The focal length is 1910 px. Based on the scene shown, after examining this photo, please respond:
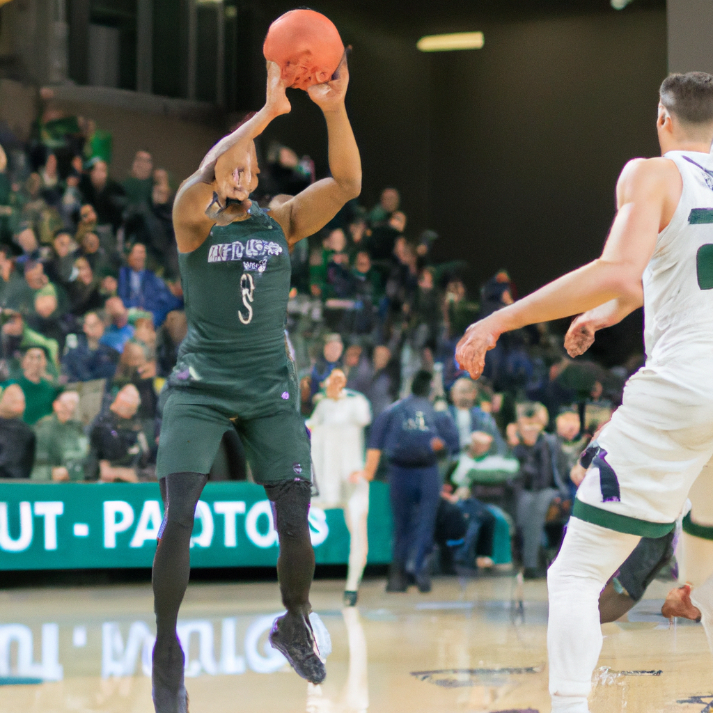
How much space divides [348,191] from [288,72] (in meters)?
0.54

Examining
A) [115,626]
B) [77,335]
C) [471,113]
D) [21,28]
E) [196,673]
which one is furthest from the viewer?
[471,113]

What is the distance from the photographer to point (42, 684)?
9142mm

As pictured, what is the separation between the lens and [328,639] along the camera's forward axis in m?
6.91

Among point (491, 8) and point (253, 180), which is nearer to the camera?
point (253, 180)

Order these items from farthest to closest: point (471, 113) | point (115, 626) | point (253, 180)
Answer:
point (471, 113), point (115, 626), point (253, 180)

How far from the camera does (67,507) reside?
53.5 feet

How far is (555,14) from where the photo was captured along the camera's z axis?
1171 inches

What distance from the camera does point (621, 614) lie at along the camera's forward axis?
1059 centimetres

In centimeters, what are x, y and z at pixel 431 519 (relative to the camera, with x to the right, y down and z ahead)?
(63, 139, 1623)

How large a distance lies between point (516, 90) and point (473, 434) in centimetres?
1415

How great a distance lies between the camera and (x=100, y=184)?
2222 centimetres

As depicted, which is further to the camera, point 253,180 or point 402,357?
point 402,357

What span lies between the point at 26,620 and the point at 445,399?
673cm

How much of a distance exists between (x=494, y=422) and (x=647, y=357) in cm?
1167

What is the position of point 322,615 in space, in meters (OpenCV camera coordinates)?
(-0.25, 1.86, 13.79)

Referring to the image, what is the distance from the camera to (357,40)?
30227 mm

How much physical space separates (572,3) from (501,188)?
319 cm

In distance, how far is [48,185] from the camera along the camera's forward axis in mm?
21648

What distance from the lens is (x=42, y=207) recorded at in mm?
21231

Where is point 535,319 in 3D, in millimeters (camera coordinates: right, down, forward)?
(529, -108, 5647)

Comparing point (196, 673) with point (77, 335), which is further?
point (77, 335)

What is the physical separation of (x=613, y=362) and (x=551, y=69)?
258 inches
